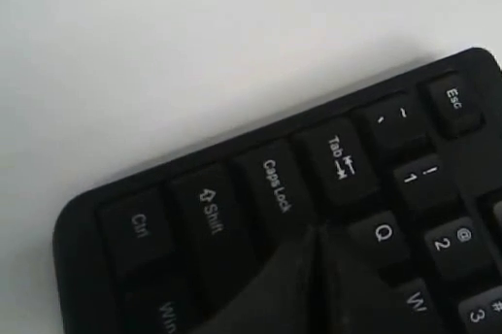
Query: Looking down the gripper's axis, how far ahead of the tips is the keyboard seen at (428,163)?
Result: Approximately 21mm.
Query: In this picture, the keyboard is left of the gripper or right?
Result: right
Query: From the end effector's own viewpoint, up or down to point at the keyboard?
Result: Go up to aim at the keyboard.
